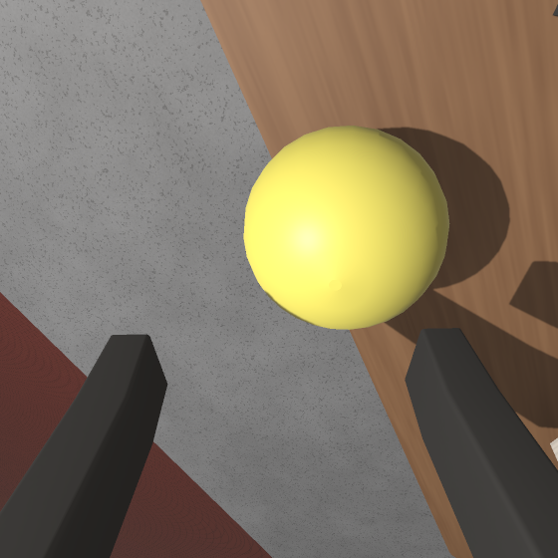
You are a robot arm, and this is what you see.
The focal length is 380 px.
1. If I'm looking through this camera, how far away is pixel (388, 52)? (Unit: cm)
12.8 centimeters
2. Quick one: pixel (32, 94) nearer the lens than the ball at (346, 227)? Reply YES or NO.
NO
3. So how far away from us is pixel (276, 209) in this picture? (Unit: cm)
10.6 centimeters
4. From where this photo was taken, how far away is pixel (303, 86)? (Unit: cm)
13.9 centimeters
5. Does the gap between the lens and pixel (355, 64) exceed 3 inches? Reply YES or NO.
YES
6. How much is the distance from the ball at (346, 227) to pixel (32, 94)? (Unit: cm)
15.1 centimeters
